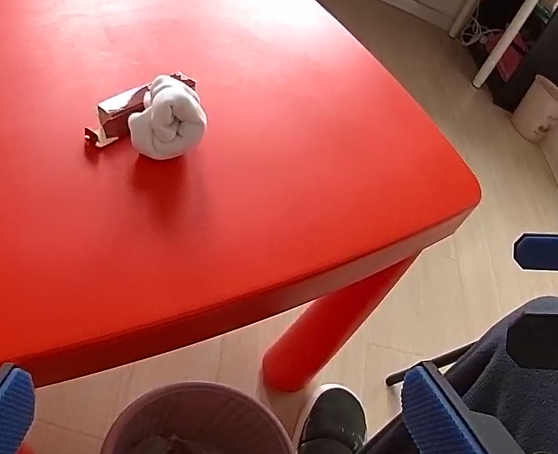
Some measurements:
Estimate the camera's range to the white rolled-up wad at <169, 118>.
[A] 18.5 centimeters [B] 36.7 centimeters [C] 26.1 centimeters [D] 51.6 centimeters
C
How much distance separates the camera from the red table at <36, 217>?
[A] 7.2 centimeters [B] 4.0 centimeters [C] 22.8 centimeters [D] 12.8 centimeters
C
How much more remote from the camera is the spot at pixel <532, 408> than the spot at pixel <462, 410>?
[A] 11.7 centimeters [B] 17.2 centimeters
B
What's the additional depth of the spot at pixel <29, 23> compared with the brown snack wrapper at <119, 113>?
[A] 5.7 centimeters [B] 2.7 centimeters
A
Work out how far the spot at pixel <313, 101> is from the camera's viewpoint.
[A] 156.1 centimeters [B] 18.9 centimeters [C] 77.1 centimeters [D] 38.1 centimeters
D
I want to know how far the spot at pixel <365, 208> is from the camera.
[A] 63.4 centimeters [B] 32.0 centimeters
B
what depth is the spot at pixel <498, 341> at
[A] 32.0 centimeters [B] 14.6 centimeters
A
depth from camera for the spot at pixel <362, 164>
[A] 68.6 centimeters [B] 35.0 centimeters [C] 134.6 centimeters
B
